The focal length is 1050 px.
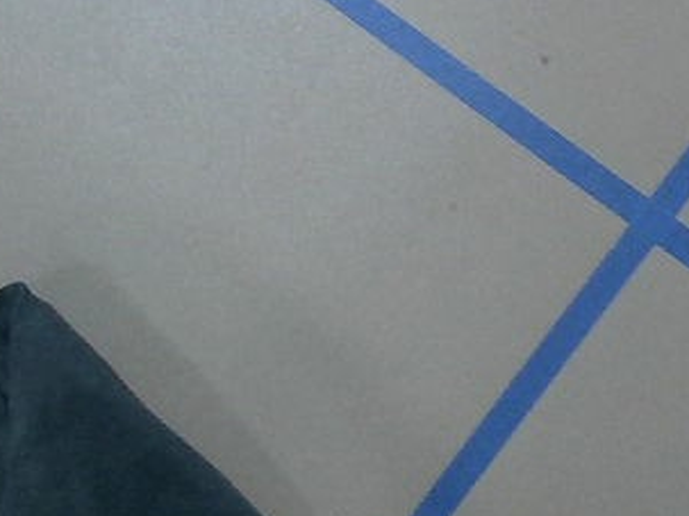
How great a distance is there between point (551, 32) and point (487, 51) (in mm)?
21

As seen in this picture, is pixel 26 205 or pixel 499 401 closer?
pixel 499 401

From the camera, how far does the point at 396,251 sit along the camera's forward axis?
0.333 m

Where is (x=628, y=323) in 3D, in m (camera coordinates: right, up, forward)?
(0.088, -0.020, 0.319)

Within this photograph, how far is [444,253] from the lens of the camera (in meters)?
0.331

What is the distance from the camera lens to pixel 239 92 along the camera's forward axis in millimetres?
347

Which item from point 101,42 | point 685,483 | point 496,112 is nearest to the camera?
point 685,483

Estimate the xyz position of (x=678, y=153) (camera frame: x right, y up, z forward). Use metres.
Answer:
(0.104, 0.033, 0.323)

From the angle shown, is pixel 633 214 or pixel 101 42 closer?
pixel 633 214

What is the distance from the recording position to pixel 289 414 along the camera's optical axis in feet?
1.089

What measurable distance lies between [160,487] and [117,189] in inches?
3.86

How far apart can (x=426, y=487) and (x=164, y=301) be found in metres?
0.103

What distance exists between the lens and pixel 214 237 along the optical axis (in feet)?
1.124

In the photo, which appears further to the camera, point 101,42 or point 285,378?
point 101,42

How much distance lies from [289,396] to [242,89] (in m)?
0.101

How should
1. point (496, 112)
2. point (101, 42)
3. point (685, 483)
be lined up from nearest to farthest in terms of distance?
point (685, 483) → point (496, 112) → point (101, 42)

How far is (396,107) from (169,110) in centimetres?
7.5

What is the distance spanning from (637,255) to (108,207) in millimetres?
171

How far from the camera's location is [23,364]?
13.04 inches

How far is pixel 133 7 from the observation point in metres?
0.356

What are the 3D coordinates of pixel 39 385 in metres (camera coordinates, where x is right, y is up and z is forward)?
(-0.094, -0.039, 0.329)

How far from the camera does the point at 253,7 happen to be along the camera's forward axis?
1.147 ft

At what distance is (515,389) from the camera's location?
1.055ft
